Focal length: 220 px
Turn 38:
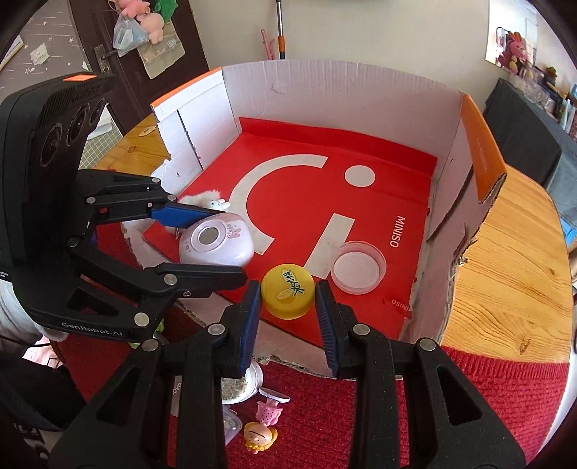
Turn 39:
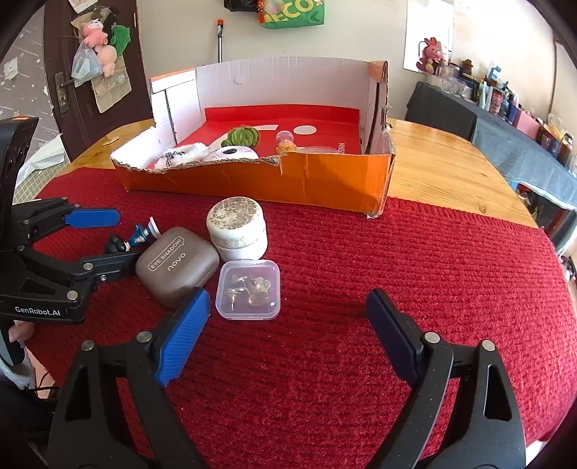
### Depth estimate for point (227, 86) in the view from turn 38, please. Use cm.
23.9 centimetres

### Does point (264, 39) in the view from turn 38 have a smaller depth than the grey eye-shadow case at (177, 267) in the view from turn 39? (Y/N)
N

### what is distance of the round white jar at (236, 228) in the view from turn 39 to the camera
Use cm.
11.9 centimetres

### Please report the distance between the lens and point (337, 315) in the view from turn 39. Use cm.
11.3 centimetres

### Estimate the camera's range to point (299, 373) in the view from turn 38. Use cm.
12.8 centimetres

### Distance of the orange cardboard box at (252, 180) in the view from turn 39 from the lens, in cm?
15.4 centimetres

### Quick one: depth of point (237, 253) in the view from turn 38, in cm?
13.0 centimetres

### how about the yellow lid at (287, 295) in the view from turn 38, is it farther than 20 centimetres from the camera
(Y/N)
N

